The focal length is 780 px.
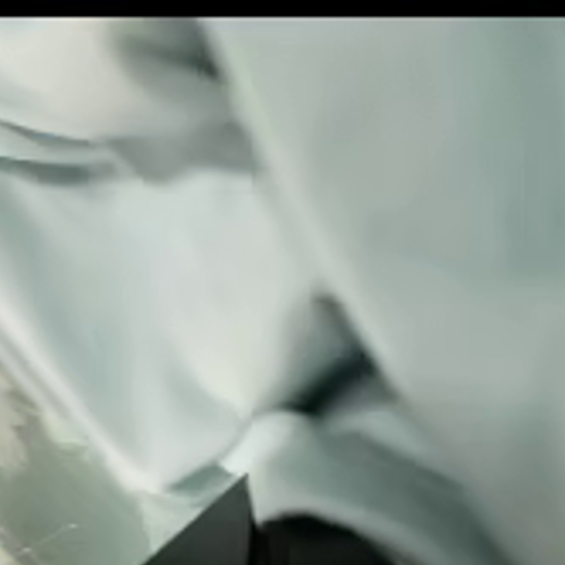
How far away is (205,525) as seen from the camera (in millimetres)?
154

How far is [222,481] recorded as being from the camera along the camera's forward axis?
0.28 metres

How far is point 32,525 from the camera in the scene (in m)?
0.43

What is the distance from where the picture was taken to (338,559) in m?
0.14

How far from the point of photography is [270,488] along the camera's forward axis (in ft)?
0.60

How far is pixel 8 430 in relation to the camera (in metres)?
0.41

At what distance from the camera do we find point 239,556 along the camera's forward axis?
5.67 inches

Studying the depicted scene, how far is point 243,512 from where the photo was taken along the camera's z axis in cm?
16.5
